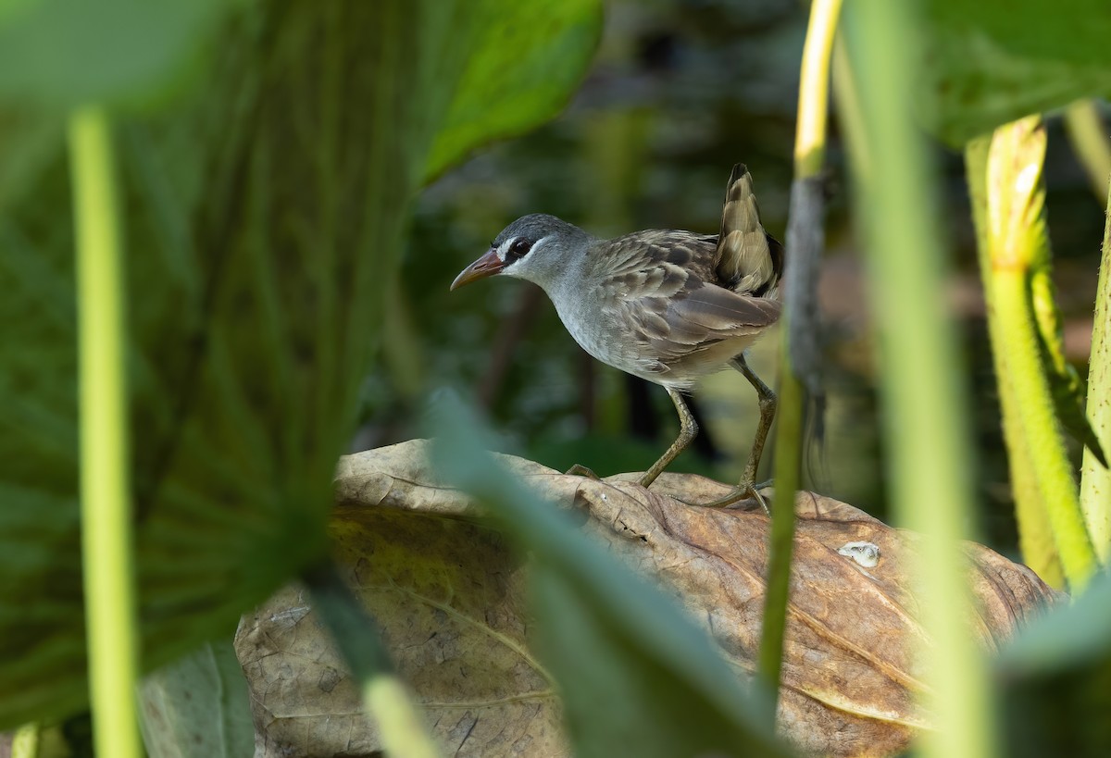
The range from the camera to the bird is 78.2 centimetres.
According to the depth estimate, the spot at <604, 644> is 35.9 centimetres from the camera.
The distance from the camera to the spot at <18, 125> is 37.5 centimetres.
